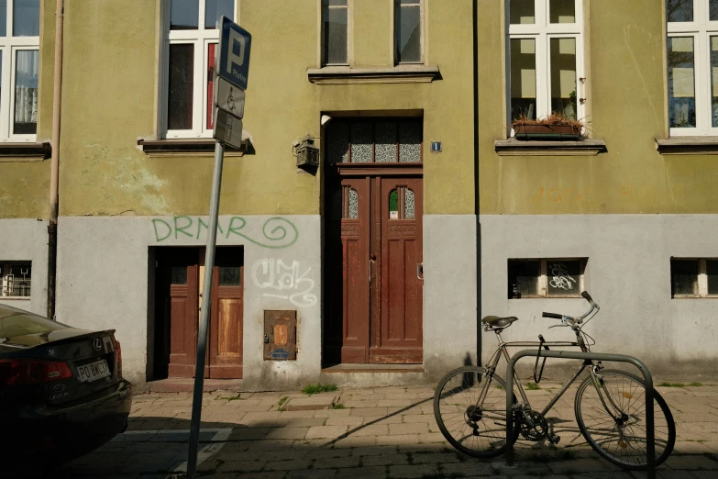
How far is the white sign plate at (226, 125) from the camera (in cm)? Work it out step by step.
Opposite edges: (216, 108), (239, 148)
Real size ≈ 34.4 cm
Size in pixels = √((239 - 216)² + (148 - 108)²) = 46 px
Focal length ≈ 590 px
Distance = focal length × real size / size in pixels = 590 × 34.4 / 46 = 441.2 cm
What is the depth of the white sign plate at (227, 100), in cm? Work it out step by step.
Opposite edges: (217, 75), (242, 119)
Real size ≈ 37.1 cm
Size in pixels = √((242 - 217)² + (119 - 75)²) = 51 px
Distance = focal length × real size / size in pixels = 590 × 37.1 / 51 = 429.2 cm
